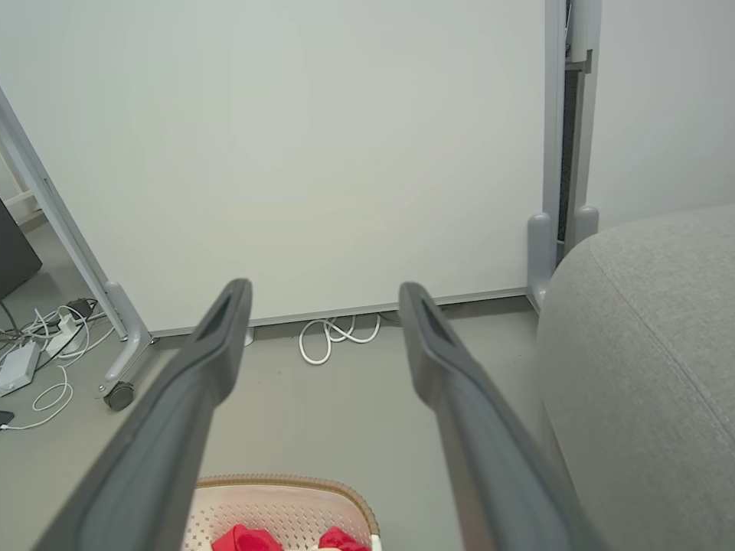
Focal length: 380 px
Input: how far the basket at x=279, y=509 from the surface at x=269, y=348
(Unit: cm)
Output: 47.8 cm
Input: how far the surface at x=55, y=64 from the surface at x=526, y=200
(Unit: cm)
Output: 89.7 cm
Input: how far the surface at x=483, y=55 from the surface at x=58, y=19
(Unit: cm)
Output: 71.6 cm
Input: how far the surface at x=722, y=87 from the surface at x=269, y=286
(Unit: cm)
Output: 87.5 cm
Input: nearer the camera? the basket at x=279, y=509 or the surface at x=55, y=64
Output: The basket at x=279, y=509
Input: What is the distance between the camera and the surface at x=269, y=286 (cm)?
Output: 84.3 cm
